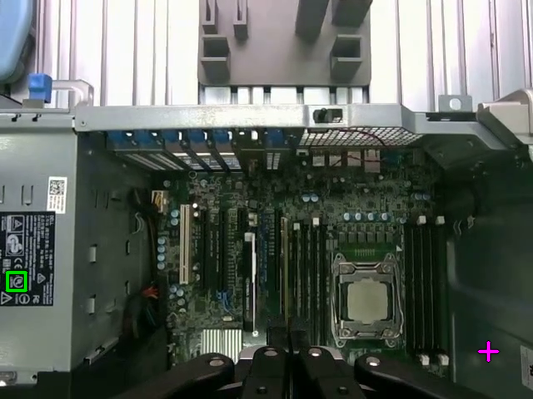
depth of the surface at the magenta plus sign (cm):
29.8
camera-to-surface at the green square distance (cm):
22.2
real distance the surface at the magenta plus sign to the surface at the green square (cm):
38.9
